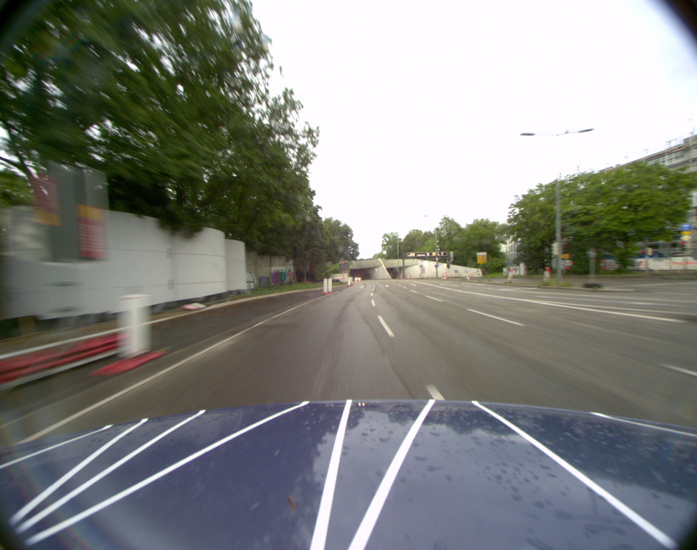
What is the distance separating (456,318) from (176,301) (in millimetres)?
12724

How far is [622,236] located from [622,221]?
211 cm

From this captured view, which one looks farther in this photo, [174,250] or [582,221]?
[582,221]

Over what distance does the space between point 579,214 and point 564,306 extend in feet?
103

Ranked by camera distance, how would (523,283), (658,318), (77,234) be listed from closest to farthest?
(77,234) → (658,318) → (523,283)

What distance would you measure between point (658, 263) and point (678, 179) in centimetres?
1341

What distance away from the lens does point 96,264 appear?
429 cm

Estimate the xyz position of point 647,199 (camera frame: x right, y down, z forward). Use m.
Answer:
(33.38, -8.81, 27.48)

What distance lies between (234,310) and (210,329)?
419 centimetres

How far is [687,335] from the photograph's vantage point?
209 inches

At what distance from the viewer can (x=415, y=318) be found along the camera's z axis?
880 centimetres

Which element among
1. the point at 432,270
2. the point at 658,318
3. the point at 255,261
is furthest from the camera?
the point at 432,270

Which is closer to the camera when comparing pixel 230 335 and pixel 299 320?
pixel 230 335

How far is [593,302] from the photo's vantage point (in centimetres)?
1047

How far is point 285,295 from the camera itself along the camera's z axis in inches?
781

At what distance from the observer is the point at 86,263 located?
4.24m

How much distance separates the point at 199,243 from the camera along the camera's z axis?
12849 mm

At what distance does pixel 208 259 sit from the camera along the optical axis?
13.3 m

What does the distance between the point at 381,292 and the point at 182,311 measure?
1448 cm

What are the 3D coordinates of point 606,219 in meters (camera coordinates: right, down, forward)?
(30.94, -7.03, 29.55)

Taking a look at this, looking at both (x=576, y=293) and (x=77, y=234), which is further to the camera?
(x=576, y=293)

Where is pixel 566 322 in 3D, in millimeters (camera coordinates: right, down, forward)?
(6230, 1292, 7047)

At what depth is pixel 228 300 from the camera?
14393 mm
